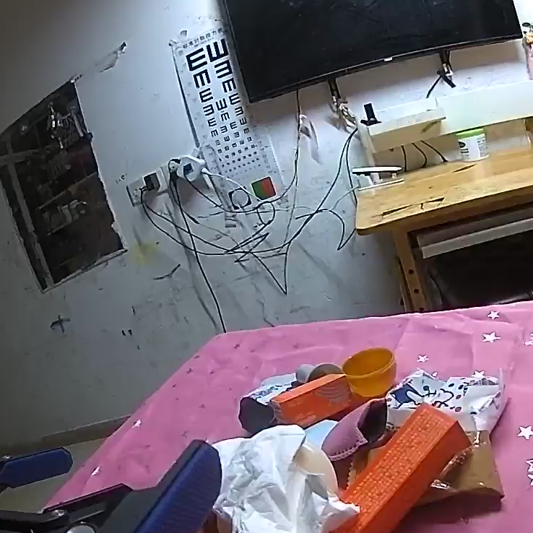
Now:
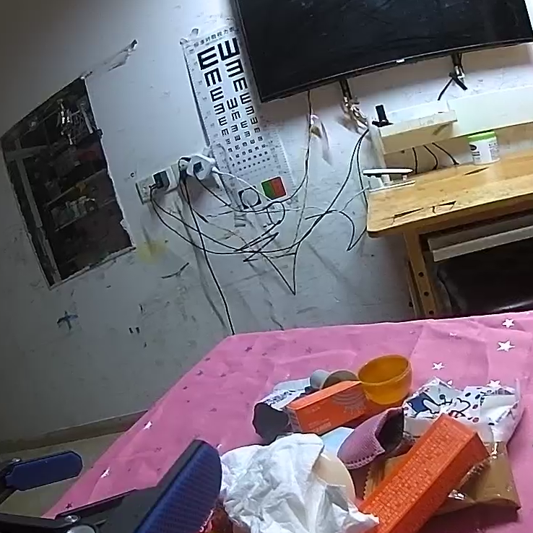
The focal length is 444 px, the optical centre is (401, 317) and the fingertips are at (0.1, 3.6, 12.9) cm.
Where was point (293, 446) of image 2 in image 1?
[275, 437]
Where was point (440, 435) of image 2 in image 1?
[421, 423]
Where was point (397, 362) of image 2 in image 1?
[382, 354]
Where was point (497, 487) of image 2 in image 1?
[479, 476]
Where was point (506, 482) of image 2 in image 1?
[489, 471]
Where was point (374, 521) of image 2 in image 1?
[355, 510]
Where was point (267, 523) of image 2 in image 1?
[248, 513]
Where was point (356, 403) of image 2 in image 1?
[340, 395]
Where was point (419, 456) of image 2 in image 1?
[400, 445]
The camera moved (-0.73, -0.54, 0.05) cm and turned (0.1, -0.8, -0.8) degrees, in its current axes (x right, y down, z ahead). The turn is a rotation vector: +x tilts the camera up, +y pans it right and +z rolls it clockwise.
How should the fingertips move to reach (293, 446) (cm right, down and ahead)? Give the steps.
Match in image 1: (275, 437)
Lens distortion: too large to triangulate
Depth: about 22.1 cm
Right of the camera: about -5.7 cm
Down from the camera: about 6.7 cm
From the fingertips = (right, down, depth) - fingertips = (-5.7, 6.7, 22.1) - (0.1, 3.6, 12.9) = (-5.8, 3.1, 9.2) cm
Between the fingers? no
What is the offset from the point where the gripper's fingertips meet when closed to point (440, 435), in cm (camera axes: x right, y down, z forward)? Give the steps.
Match in image 1: (421, 423)
Lens distortion: too large to triangulate
Depth: about 21.4 cm
Right of the camera = (x - centre x) * depth / focal length = (440 - 401) * 21.4 / 444 = 1.9 cm
Down from the camera = (y - centre y) * depth / focal length = (435 - 317) * 21.4 / 444 = 5.7 cm
From the fingertips = (right, down, depth) - fingertips = (1.9, 5.7, 21.4) - (0.1, 3.6, 12.9) = (1.8, 2.1, 8.5) cm
Between the fingers? no
